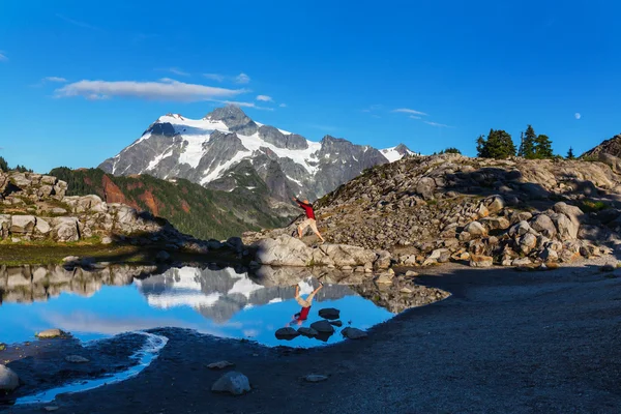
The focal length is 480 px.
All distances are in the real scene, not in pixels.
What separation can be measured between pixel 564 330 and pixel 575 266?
2822 cm

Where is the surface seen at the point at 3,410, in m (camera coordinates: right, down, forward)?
(-9.02, 5.98, 14.18)

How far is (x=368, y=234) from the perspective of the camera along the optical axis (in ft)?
222

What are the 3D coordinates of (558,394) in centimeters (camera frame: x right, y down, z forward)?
(705, 534, 1372)

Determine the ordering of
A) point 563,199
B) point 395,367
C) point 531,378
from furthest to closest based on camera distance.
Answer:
point 563,199, point 395,367, point 531,378

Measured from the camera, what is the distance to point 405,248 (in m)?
61.8

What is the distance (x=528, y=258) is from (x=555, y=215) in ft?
28.5

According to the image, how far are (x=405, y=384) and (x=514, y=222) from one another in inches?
1885

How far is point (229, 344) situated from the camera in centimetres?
2344

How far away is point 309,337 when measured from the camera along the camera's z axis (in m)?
25.1

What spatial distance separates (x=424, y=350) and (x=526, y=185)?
5663cm

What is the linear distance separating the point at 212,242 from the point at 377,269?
27.8 meters

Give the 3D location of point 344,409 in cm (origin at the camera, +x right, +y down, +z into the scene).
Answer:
(101, 610, 1454)

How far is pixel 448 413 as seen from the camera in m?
13.3

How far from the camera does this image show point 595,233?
55.6m

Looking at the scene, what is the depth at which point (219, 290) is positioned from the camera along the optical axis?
134 feet

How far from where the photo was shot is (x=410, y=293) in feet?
123

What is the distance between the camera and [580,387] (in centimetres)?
1410

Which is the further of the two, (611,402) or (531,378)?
(531,378)

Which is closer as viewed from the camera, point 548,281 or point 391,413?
point 391,413

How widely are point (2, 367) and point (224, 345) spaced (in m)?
9.45

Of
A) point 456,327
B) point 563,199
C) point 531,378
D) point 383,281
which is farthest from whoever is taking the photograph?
point 563,199

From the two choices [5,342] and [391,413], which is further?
[5,342]
